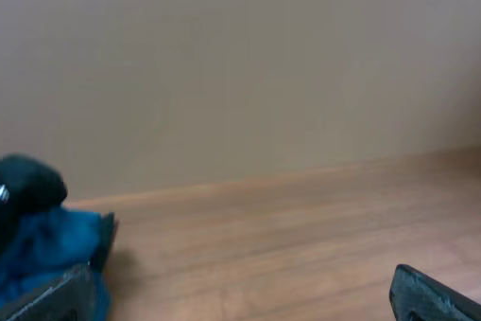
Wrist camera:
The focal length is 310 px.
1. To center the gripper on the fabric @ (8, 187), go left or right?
Left.
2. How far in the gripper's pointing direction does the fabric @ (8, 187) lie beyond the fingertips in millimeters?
About 175 millimetres.
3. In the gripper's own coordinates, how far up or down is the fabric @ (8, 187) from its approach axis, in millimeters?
Down: 66 millimetres.
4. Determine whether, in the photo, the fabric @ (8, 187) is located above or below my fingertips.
Above.
